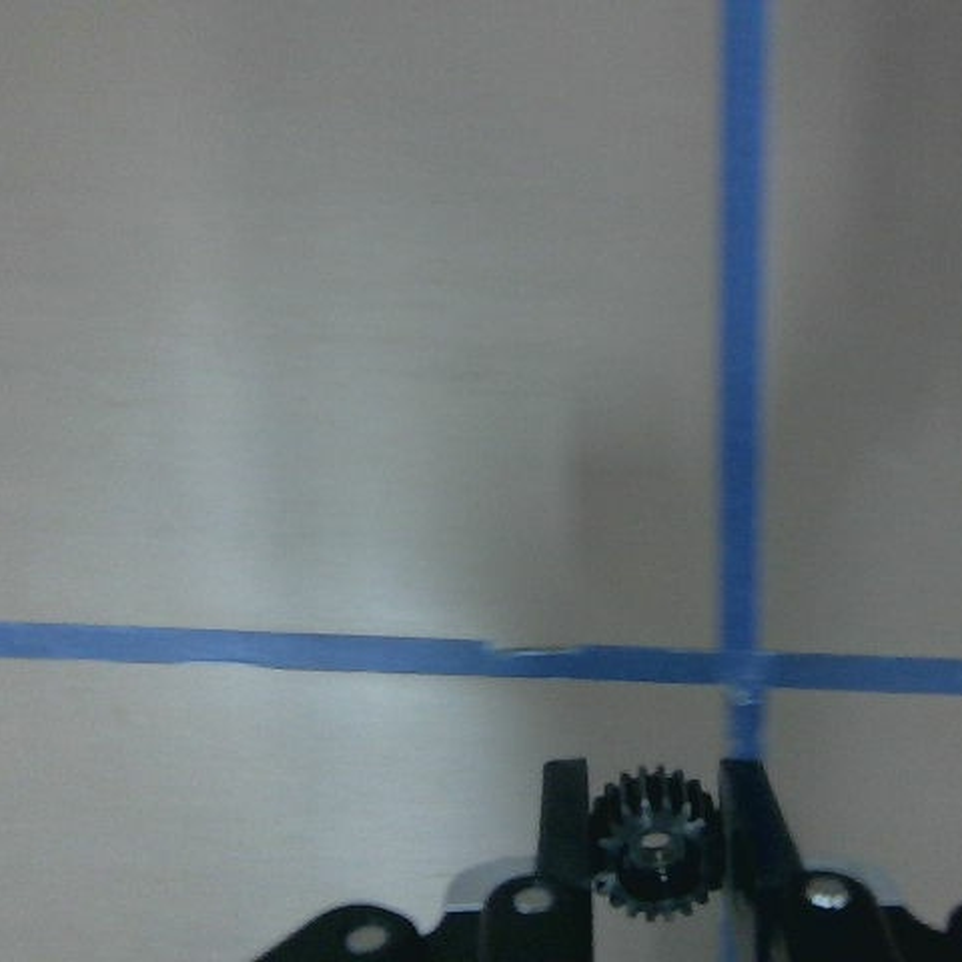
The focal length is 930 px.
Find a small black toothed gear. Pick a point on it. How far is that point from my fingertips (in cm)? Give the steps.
Where the fingertips would meet: pixel (652, 818), depth ≈ 16.0 cm
Small black toothed gear: pixel (652, 822), depth ≈ 13.5 cm
Ahead = object depth - fingertip depth = 13.5 - 16.0 = -2.5 cm
Right of the fingertips ≈ -0.2 cm
Down from the fingertips ≈ -0.8 cm
Distance = √(ahead² + right² + down²) = √((-2.5)² + (-0.2)² + (-0.8)²) = 2.6 cm
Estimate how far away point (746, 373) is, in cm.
21.6
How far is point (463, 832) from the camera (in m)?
0.248
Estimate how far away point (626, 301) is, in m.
0.212
